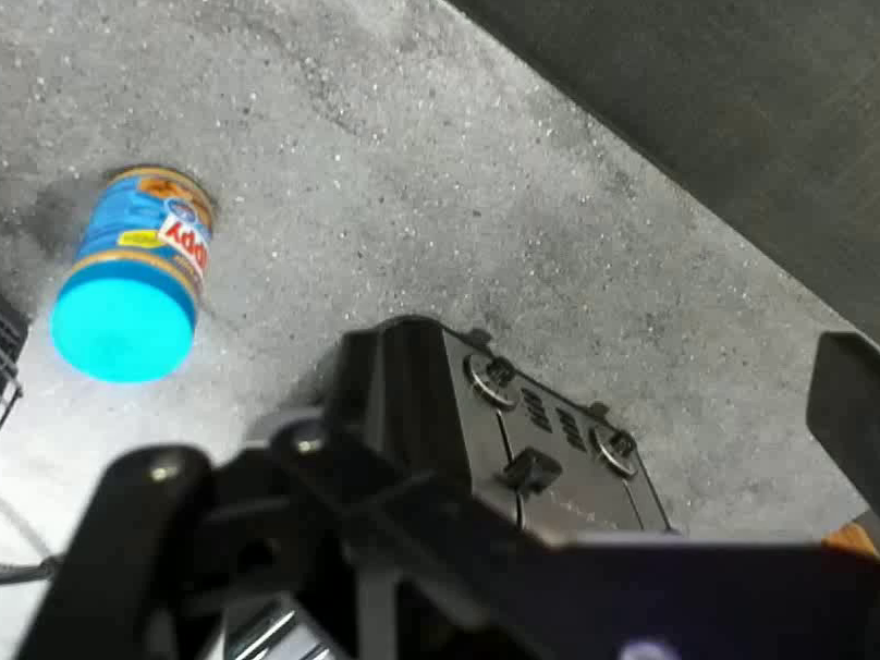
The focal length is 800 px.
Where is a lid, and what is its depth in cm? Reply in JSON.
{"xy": [125, 309], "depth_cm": 41.5}
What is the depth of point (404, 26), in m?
0.481
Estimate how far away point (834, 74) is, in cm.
132.4
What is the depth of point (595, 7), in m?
1.217
